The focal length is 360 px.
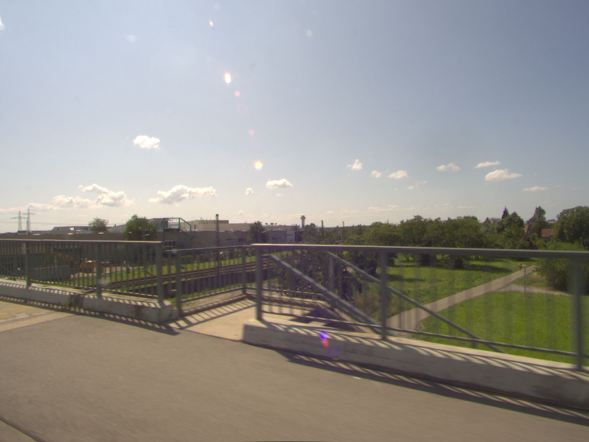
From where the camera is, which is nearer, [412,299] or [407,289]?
[412,299]

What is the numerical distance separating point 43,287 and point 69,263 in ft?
3.20

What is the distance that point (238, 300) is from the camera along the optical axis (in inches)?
1859

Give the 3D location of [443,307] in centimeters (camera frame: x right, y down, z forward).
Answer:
(1745, 977, 4273)

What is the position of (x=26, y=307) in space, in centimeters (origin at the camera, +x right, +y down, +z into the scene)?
(-468, 145, 618)

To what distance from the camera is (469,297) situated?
4905 centimetres

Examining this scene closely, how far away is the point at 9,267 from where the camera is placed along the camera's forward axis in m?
7.86

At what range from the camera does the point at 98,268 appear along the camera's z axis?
6072 mm

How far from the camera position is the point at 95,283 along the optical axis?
6.09 meters

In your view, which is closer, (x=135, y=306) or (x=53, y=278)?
(x=53, y=278)

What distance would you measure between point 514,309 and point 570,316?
4892 mm

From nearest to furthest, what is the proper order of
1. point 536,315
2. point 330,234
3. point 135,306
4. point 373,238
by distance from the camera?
1. point 330,234
2. point 536,315
3. point 135,306
4. point 373,238

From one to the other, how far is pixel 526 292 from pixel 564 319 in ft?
43.1

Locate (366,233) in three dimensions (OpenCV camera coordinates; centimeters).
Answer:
(1464, 250, 7417)

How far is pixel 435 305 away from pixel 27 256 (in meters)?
43.6

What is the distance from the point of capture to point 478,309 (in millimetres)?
40601

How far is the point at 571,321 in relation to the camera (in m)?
35.3

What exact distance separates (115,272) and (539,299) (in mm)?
53679

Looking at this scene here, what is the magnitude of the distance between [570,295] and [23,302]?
2566 inches

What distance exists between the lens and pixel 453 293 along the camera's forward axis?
168 ft

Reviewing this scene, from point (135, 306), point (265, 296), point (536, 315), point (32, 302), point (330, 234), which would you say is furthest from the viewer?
point (265, 296)

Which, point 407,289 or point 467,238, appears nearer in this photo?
point 407,289

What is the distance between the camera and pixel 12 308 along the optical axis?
6127mm
